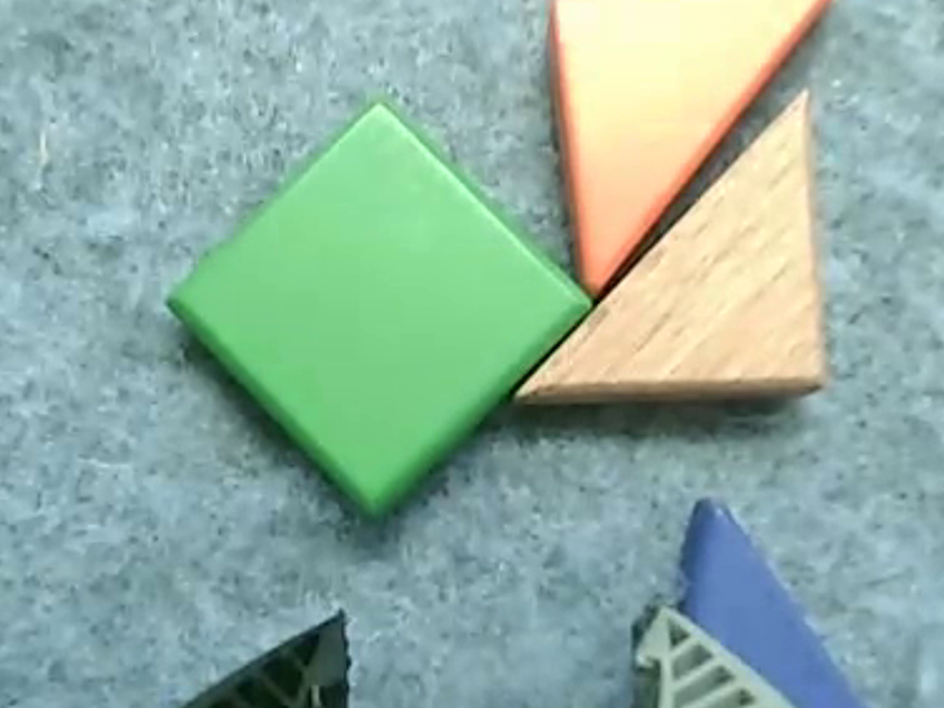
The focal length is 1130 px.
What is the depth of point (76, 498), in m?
0.136
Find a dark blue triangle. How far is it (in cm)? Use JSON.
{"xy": [736, 598], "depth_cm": 12.4}
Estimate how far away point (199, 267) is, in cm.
13.0
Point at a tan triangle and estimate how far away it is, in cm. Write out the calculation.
Location: (714, 315)
Edges: (659, 244), (811, 390)
Apparent size = sqrt((811 - 659)^2 + (390 - 244)^2) = 211 px
True size: about 2.4 cm
Distance = focal length * true size / apparent size = 1130 * 2.4 / 211 = 12.9 cm
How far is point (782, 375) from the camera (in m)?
0.127
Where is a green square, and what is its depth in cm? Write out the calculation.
Location: (380, 310)
Edges: (273, 201), (484, 413)
Apparent size = sqrt((484 - 273)^2 + (413 - 201)^2) = 299 px
True size: about 3.4 cm
Distance = focal length * true size / apparent size = 1130 * 3.4 / 299 = 12.8 cm
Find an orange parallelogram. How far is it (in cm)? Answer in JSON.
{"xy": [681, 13], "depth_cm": 13.0}
